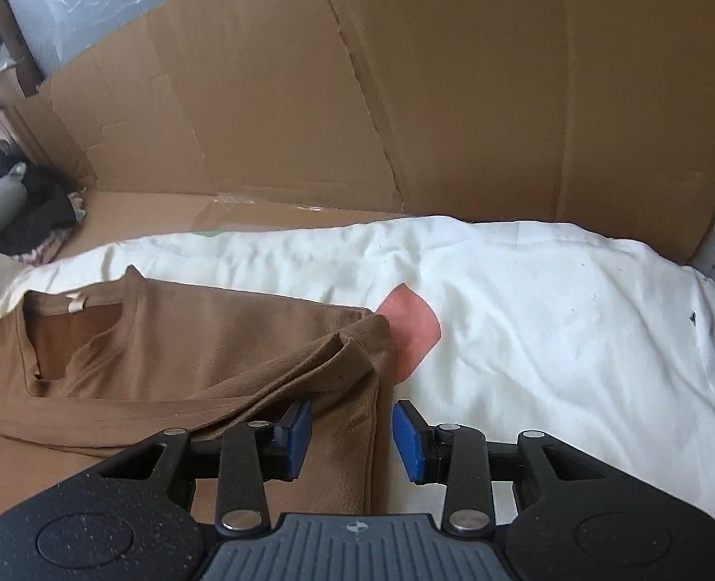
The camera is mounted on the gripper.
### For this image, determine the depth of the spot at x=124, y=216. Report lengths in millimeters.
The spot at x=124, y=216 sits 453 millimeters from the camera.

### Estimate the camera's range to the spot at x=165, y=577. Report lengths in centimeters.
The estimated depth of the spot at x=165, y=577 from the camera is 3.8 centimeters.

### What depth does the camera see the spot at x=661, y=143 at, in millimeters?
The depth of the spot at x=661, y=143 is 145 millimeters.

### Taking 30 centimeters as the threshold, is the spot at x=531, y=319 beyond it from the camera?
No.

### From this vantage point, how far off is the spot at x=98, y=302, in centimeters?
From the lens, the spot at x=98, y=302 is about 28.9 centimeters away.

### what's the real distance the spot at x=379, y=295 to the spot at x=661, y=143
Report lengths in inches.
A string stretched from the spot at x=379, y=295 to the spot at x=661, y=143 would measure 7.7 inches.

